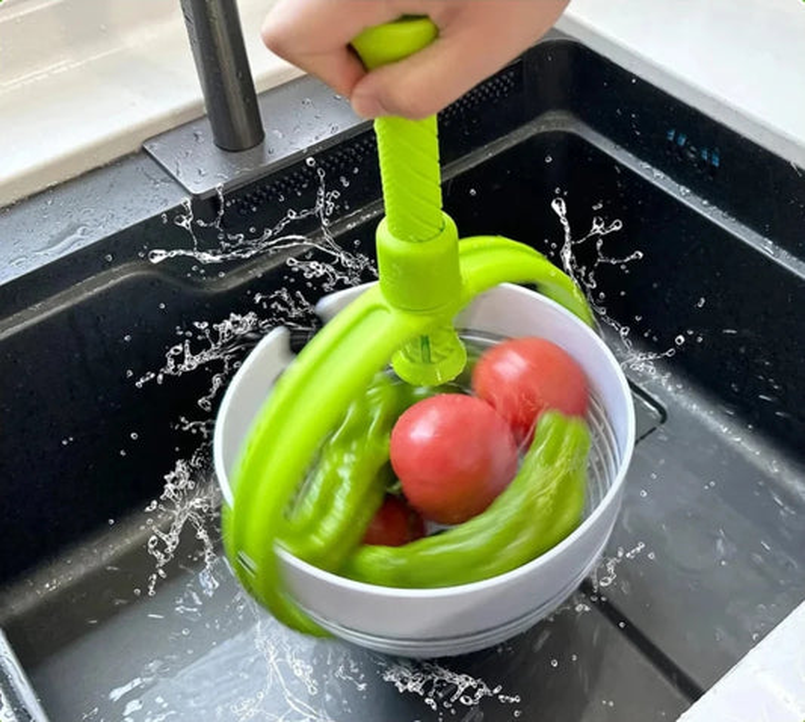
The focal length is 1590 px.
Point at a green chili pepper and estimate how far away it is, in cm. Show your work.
Position in the image: (500, 523)
Opposite edges: (370, 583), (585, 462)
Span in the image = √((585 − 370)² + (583 − 462)²) = 247 px
Real span ≈ 11.9 cm
Distance from the camera = focal length × real span ÷ span in the image = 1590 × 11.9 ÷ 247 = 76.6 cm
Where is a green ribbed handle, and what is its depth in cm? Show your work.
Position in the image: (416, 216)
Opposite edges: (391, 23), (434, 382)
Span in the image = √((434 − 391)² + (382 − 23)²) = 362 px
Real span ≈ 15.9 cm
Distance from the camera = focal length × real span ÷ span in the image = 1590 × 15.9 ÷ 362 = 69.8 cm
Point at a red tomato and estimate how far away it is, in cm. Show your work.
Position in the image: (452, 456)
Opposite edges: (447, 394), (458, 523)
Span in the image = √((458 − 447)² + (523 − 394)²) = 129 px
Real span ≈ 6.3 cm
Distance from the camera = focal length × real span ÷ span in the image = 1590 × 6.3 ÷ 129 = 77.7 cm
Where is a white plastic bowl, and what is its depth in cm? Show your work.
Position in the image: (479, 598)
Opposite edges: (298, 601), (627, 390)
Span in the image = √((627 − 298)² + (601 − 390)²) = 391 px
Real span ≈ 19.2 cm
Distance from the camera = focal length × real span ÷ span in the image = 1590 × 19.2 ÷ 391 = 78.1 cm
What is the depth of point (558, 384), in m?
0.81
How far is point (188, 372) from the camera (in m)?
0.95
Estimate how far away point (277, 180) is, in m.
0.92
